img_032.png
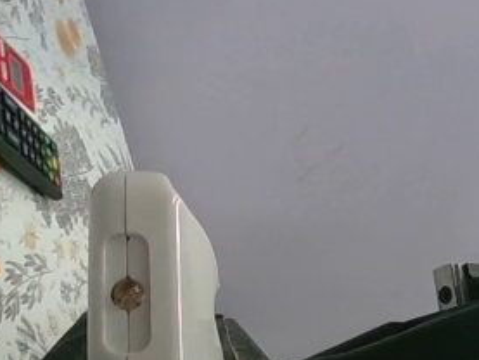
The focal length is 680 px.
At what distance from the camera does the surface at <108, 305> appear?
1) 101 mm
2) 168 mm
1
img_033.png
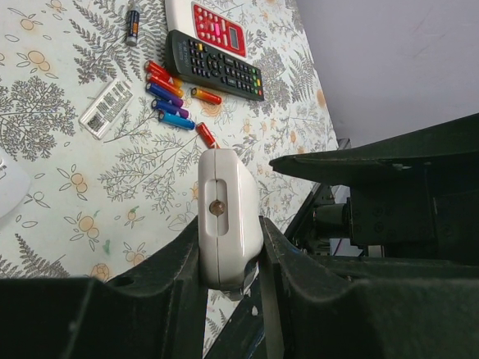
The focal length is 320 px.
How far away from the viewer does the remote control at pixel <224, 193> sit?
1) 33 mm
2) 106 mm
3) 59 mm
2
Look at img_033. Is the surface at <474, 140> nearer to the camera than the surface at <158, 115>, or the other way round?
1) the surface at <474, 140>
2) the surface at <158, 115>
1
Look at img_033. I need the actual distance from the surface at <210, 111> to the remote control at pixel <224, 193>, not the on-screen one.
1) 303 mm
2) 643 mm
1
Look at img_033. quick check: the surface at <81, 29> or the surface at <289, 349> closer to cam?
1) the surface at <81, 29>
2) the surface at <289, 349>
2
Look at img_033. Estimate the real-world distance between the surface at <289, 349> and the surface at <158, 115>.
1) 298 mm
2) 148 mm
1
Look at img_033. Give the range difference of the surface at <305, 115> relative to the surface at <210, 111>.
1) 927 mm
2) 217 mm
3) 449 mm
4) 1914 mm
2
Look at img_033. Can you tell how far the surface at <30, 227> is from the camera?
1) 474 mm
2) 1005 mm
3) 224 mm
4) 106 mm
3
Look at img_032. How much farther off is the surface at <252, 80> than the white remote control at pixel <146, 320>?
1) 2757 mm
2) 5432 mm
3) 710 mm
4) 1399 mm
3
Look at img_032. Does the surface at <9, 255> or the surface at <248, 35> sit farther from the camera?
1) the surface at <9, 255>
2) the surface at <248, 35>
2
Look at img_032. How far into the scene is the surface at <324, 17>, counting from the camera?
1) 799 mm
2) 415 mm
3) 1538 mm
1
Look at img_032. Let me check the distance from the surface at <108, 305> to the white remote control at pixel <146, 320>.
6 mm
